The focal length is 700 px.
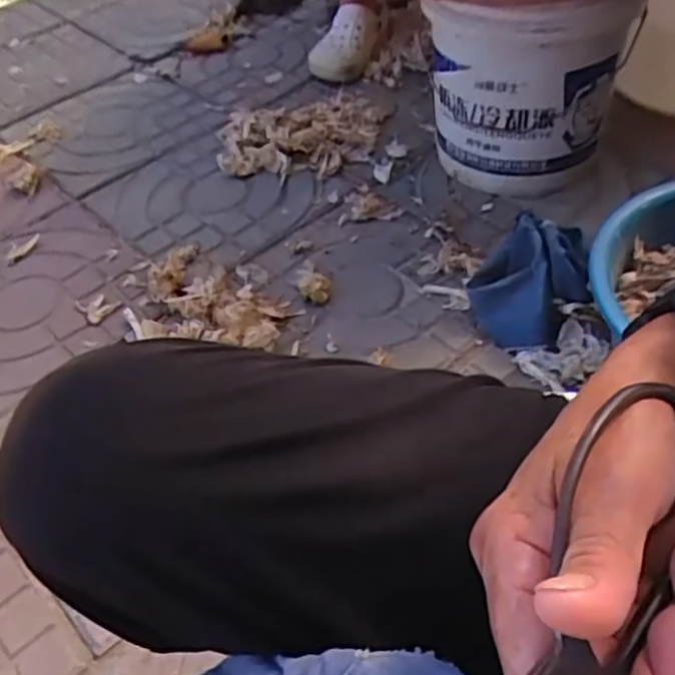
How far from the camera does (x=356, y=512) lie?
276mm

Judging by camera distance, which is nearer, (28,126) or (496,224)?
(496,224)

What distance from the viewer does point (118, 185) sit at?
961mm

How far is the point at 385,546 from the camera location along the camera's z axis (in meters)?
0.279

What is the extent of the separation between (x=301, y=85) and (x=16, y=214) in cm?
45.1

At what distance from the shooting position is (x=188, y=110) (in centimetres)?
105.9

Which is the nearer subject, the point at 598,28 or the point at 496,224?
the point at 598,28

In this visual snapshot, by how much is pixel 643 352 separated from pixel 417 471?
0.320 feet

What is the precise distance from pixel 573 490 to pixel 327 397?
0.382 ft

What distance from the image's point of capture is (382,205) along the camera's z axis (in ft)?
2.948

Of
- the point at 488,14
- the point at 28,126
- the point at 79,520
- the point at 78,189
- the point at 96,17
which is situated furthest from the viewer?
the point at 96,17

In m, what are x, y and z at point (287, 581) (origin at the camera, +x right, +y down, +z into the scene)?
(-0.019, 0.095, 0.275)

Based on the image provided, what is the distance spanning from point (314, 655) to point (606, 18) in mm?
724

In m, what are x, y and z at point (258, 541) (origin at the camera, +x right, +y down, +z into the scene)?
(-0.030, 0.078, 0.270)

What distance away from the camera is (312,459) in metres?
0.274

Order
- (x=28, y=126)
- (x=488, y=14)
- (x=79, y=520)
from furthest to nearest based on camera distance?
(x=28, y=126) > (x=488, y=14) > (x=79, y=520)

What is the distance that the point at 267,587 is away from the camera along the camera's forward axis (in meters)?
0.274

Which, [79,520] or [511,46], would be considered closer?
[79,520]

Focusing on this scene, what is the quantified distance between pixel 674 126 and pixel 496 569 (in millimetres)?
905

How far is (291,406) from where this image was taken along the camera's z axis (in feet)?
0.939

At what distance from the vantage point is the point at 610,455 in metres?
0.210

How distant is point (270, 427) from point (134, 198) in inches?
29.15

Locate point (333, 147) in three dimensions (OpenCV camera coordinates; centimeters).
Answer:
(-0.5, -26.0, 96.4)
